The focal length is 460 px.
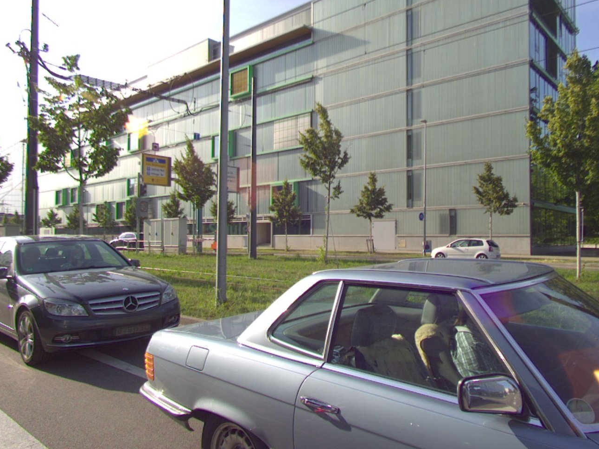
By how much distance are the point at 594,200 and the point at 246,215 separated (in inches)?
1429

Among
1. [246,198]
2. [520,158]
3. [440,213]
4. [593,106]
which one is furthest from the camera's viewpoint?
[246,198]

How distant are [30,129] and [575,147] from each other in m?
17.4

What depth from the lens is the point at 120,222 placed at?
7655 cm

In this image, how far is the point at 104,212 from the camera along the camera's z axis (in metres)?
71.0

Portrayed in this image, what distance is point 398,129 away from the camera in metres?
42.4

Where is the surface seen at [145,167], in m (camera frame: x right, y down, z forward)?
(-11.77, -4.28, 35.76)

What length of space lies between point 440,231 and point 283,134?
854 inches

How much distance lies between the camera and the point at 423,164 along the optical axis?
134 feet

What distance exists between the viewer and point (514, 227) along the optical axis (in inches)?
1391

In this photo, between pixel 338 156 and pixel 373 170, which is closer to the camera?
pixel 338 156

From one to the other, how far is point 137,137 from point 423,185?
53229 mm

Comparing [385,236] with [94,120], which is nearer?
[94,120]

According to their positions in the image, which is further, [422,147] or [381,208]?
[381,208]

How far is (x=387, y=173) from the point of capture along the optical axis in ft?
141

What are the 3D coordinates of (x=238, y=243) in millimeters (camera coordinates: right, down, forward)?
(-7432, 2259, 57247)

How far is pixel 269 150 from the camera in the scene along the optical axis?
53929mm

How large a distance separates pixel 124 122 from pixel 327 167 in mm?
9195

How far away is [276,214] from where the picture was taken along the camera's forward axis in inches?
1714

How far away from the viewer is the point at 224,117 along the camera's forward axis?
8.08 m

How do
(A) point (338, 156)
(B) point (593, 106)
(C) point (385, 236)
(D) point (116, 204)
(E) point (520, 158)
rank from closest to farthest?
(B) point (593, 106) < (A) point (338, 156) < (E) point (520, 158) < (C) point (385, 236) < (D) point (116, 204)

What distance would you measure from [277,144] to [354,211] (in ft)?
58.7

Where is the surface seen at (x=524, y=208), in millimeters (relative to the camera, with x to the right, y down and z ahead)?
(17149, -1218, 34869)
